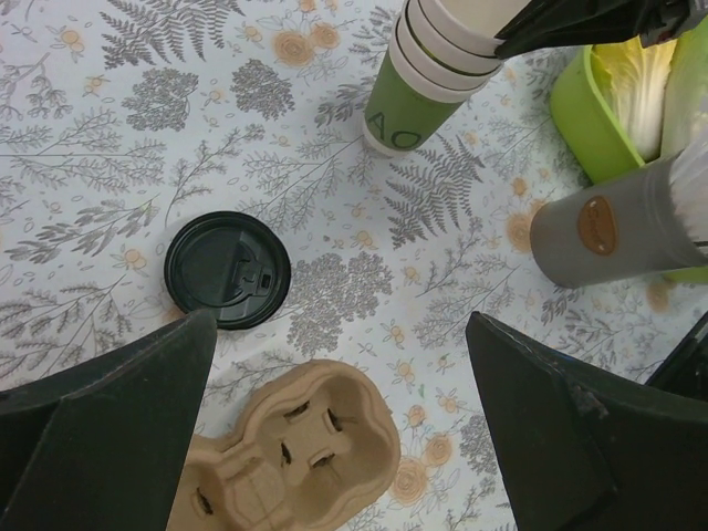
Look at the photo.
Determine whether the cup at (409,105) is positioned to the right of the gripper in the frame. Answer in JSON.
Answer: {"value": true}
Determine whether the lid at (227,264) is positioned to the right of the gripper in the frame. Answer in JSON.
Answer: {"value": false}
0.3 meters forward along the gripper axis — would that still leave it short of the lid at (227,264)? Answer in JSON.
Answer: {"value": false}
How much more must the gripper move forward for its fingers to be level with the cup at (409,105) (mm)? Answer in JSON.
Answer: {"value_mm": 246}
